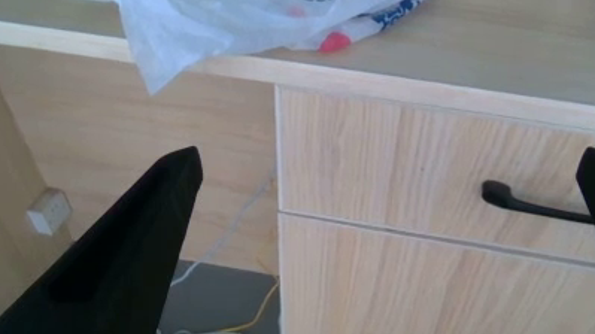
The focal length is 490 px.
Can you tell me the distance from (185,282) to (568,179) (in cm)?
113.5

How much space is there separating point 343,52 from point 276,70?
0.049m

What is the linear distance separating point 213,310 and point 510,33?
42.06 inches

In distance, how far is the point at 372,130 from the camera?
0.363m

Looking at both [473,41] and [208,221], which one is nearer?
[473,41]

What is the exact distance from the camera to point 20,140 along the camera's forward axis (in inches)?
47.72

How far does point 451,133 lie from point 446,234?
0.355ft

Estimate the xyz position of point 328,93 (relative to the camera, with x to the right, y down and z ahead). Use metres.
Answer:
(0.025, -0.053, 0.353)

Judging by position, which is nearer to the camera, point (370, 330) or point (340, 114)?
point (340, 114)

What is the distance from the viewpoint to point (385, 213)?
416mm

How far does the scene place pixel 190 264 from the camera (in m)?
1.361

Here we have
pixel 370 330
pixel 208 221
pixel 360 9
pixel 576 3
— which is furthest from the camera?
pixel 208 221

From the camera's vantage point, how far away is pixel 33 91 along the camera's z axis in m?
1.123

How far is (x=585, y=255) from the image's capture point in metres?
0.390

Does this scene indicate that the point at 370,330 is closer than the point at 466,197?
No

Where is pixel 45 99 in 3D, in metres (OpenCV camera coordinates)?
(-0.526, -0.144, 1.130)

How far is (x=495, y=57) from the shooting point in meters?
0.351

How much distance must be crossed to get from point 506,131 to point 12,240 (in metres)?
1.230

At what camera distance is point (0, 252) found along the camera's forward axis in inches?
47.93

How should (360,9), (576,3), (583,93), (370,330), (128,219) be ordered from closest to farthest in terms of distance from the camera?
(128,219) → (583,93) → (360,9) → (576,3) → (370,330)

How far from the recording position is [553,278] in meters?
0.414

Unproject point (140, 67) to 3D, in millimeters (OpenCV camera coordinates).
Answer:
(-92, -60, 314)

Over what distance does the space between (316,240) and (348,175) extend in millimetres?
90
